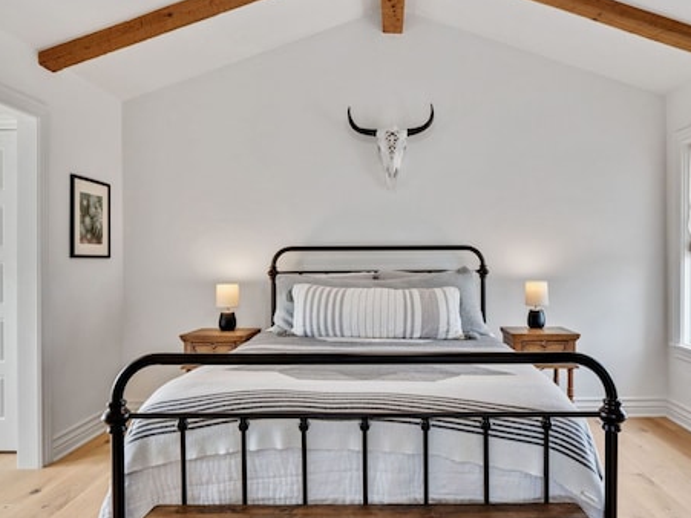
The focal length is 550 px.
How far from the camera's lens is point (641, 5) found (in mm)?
3231

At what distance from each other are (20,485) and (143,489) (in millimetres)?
1900

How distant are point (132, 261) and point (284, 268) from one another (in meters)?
1.22

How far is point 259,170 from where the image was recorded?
4414 millimetres

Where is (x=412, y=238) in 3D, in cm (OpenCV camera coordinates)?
(54, -16, 429)

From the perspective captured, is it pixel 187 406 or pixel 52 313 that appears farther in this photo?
pixel 52 313

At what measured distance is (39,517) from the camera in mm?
2777

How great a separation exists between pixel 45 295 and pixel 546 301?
3330 millimetres

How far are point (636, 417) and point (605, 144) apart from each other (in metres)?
2.16

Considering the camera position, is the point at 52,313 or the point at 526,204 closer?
the point at 52,313

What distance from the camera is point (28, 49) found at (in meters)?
3.39

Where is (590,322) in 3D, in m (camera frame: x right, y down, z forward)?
(1.94, 0.50, 4.20)

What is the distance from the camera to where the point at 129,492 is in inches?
70.4

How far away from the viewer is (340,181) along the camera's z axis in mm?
4359

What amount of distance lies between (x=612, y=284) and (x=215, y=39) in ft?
11.6

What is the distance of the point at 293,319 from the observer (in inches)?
143

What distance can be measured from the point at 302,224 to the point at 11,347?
2.12 meters

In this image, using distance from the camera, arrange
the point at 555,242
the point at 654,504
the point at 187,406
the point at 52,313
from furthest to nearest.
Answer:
the point at 555,242 → the point at 52,313 → the point at 654,504 → the point at 187,406

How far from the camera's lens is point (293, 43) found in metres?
4.43

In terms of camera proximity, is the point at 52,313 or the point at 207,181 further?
the point at 207,181

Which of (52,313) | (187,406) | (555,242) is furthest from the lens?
(555,242)

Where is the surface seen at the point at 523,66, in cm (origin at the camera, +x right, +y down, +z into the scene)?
(142, -153, 429)

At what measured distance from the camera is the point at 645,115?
4188 mm
